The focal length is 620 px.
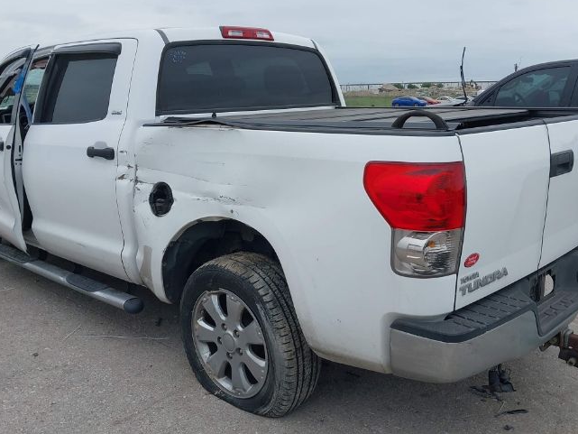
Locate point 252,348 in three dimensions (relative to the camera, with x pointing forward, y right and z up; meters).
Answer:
(3.10, -0.18, -0.66)

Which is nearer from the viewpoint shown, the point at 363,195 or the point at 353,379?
the point at 363,195

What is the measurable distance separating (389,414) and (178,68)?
2318 millimetres

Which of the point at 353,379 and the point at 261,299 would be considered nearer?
the point at 261,299

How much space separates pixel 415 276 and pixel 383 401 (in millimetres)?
1204

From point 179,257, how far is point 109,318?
1.37 meters

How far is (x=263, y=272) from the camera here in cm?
293

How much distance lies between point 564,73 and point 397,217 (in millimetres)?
6010

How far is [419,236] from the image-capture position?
2341 mm

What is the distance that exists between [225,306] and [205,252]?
455mm

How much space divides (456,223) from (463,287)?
28 centimetres

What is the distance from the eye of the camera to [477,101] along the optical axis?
26.3 ft

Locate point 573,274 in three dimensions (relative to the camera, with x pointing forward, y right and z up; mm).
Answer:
(3215, 1462, -297)

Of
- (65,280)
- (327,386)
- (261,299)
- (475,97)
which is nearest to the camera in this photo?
(261,299)

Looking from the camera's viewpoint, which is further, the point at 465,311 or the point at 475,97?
the point at 475,97

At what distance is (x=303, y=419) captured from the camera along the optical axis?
3.12m

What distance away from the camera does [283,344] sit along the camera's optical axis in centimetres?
284

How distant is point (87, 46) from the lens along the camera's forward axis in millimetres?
3994

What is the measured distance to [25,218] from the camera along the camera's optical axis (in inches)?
181

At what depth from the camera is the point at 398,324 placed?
2.42m

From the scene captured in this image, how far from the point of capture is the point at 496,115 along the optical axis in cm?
316

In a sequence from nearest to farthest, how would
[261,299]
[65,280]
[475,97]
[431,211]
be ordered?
[431,211], [261,299], [65,280], [475,97]

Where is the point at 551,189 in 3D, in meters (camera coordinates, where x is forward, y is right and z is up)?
(2.83, 1.18, 0.13)
